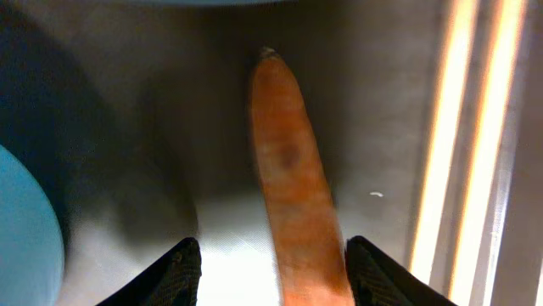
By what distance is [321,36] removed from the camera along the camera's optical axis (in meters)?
0.096

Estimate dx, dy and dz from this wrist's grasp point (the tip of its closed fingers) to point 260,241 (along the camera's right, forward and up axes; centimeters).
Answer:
(-0.4, 1.3, -0.1)

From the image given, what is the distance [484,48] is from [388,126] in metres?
0.047

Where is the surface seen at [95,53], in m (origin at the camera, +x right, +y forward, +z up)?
(-0.056, 0.086, 0.032)

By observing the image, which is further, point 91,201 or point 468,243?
point 468,243

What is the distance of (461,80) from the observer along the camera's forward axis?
105 mm

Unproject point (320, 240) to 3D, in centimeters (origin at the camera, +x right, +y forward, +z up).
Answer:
(1.6, 9.3, -2.9)

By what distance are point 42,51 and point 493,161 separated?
171 mm

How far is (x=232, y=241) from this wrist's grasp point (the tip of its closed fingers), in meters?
0.019

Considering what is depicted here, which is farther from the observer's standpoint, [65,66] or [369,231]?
[369,231]

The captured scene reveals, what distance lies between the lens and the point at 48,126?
8.8cm

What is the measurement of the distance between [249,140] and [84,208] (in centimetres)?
6.2

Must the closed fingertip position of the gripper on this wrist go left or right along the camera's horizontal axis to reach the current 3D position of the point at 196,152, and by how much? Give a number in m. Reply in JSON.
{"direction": "left", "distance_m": 0.026}

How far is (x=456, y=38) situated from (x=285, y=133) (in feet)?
0.244

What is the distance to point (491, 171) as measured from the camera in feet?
0.384

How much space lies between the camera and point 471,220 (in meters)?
0.121

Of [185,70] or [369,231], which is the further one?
[369,231]

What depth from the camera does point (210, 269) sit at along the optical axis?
0.353ft

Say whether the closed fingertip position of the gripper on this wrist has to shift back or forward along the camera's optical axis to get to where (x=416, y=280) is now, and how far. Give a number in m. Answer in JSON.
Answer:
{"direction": "back", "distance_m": 0.031}

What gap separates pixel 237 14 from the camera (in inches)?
3.54

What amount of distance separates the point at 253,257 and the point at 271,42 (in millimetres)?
81

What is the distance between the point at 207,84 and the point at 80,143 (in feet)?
0.152

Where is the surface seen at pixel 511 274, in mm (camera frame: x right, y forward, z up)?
(110, 127, -56)

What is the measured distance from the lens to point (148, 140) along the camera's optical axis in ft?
0.308

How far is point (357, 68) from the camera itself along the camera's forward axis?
0.327 feet
